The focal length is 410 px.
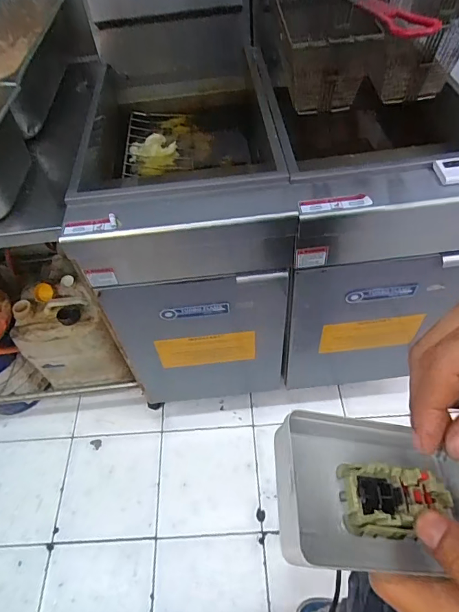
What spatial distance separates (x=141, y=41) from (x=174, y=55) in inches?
4.04

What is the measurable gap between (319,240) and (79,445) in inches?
41.71

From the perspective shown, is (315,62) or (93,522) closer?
(315,62)

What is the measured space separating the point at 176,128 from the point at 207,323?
21.70 inches

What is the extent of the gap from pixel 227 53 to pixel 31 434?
1.326 meters

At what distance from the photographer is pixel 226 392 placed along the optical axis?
122.6cm

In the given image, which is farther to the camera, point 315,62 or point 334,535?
point 315,62

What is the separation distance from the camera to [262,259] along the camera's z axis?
75.6 centimetres

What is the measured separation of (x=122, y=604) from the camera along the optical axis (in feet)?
3.549

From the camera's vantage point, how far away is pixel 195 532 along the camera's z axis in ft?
3.819

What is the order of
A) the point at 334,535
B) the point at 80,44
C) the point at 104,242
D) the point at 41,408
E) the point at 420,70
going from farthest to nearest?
the point at 41,408
the point at 80,44
the point at 420,70
the point at 104,242
the point at 334,535

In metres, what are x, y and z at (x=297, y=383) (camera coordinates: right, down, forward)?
(0.194, 0.221, 1.187)

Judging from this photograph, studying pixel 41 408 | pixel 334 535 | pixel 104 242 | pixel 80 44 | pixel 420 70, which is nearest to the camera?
pixel 334 535

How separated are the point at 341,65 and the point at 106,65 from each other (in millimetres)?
630

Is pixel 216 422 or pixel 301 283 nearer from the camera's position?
pixel 301 283

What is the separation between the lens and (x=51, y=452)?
4.339 ft

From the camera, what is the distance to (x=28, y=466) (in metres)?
1.302

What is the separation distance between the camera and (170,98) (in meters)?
1.082

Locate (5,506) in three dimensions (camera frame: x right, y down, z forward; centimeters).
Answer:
(-66.9, 59.7, 123.5)

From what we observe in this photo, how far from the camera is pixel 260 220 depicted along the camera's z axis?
0.659 meters

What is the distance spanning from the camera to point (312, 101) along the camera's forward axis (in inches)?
32.74

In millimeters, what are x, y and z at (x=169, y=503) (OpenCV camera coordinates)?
(-176, 573, 1214)

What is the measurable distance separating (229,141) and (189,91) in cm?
17.6
